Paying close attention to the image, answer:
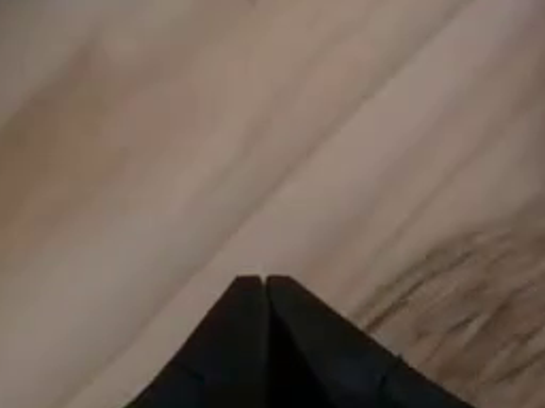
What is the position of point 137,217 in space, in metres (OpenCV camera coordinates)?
(-0.049, 0.005, 0.243)

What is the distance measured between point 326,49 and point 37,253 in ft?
0.430

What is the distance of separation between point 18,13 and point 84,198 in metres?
0.065

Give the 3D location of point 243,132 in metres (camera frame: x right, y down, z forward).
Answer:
(-0.011, -0.026, 0.255)

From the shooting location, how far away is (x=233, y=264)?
0.852 ft

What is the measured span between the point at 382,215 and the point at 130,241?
103 millimetres

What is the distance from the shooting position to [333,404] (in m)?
0.067

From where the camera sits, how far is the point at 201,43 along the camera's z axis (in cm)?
24.5

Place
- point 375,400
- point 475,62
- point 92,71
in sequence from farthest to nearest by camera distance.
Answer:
1. point 475,62
2. point 92,71
3. point 375,400

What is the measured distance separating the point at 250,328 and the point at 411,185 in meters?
0.212

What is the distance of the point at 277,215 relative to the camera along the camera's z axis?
26.5 cm

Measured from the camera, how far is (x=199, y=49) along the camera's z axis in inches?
9.64

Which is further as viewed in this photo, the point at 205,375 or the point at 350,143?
the point at 350,143

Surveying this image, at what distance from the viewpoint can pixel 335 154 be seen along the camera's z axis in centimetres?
27.2

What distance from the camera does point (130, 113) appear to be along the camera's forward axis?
0.780ft

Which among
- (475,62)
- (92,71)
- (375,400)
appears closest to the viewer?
(375,400)

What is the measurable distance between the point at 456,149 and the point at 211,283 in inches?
4.65

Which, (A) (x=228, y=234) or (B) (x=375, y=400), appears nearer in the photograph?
(B) (x=375, y=400)

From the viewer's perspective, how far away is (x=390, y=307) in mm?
288

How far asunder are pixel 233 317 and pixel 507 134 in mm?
243

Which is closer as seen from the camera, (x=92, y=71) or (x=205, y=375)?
(x=205, y=375)

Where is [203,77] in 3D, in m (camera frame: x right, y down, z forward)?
(-0.025, -0.046, 0.247)

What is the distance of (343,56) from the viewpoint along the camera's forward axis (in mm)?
269
